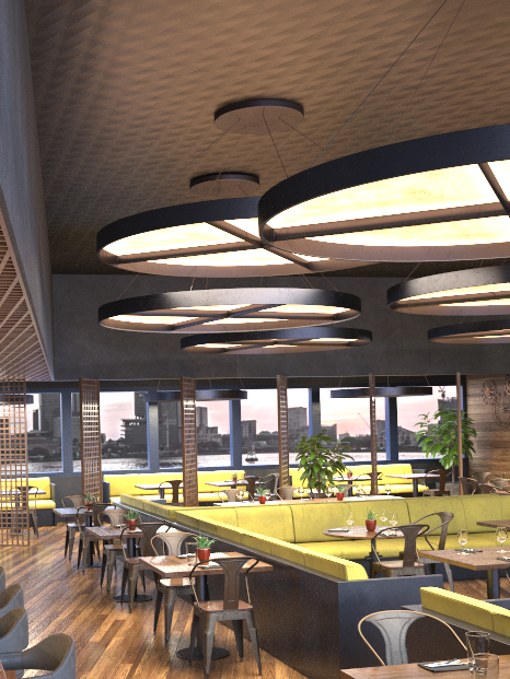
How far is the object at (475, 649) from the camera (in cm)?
431.8
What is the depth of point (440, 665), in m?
4.450
